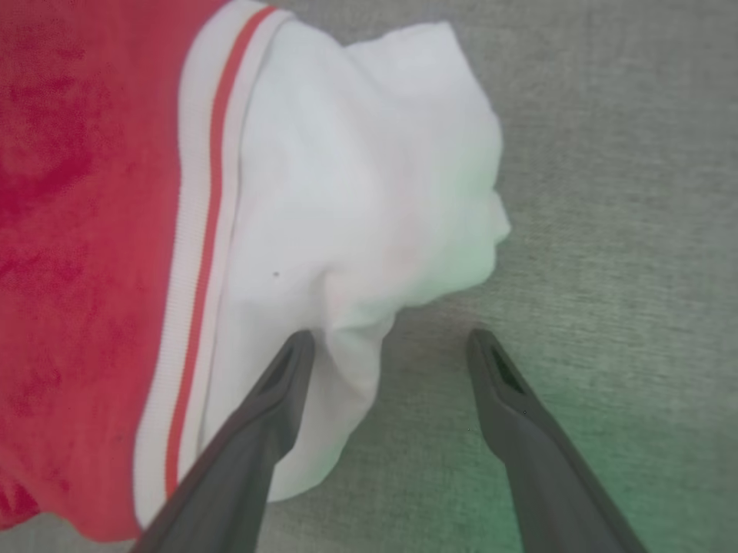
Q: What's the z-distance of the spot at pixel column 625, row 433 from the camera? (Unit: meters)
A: 0.096 meters
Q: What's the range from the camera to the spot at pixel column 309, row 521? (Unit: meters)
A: 0.113 meters
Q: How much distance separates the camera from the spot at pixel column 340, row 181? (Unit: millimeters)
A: 105 millimeters
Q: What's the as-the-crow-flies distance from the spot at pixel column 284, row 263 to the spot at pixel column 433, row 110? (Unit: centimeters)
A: 5.9 centimeters
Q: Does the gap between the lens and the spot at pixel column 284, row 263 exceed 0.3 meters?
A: no
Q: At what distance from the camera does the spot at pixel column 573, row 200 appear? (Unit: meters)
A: 0.100 meters
